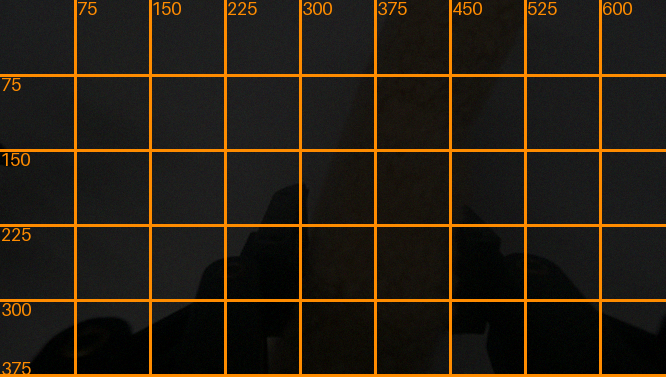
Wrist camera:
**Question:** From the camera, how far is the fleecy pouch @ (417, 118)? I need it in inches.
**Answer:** 3.4 in.

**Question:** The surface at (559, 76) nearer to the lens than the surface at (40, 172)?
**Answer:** Yep.

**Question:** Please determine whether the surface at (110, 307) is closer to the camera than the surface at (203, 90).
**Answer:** Yep.

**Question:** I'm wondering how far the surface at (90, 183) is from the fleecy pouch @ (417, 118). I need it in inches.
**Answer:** 9.3 in.

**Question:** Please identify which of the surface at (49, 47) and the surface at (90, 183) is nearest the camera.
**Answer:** The surface at (90, 183).

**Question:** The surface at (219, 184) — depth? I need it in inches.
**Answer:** 8.5 in.

